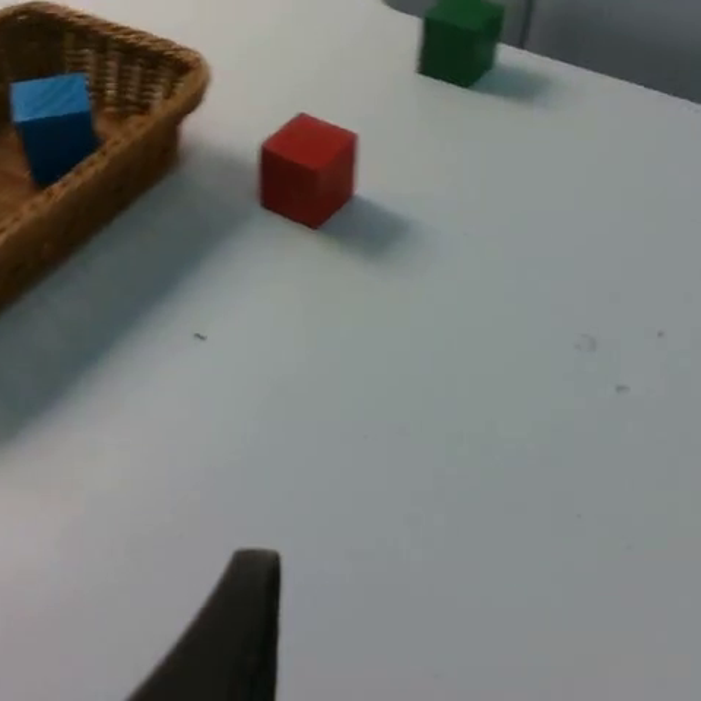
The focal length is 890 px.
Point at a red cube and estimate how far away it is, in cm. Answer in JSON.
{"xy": [310, 171], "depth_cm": 58.5}
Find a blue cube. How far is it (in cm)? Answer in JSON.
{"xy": [51, 123], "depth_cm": 59.7}
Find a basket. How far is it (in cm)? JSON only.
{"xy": [129, 139], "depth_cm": 57.7}
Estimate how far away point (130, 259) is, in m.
0.595
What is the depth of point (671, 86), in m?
0.792
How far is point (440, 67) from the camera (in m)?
0.739
